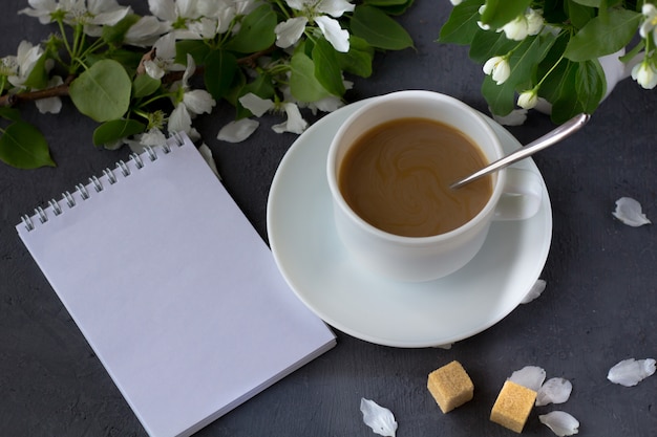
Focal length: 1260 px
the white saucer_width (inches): 6
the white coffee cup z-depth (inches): 25
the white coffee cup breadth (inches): 4
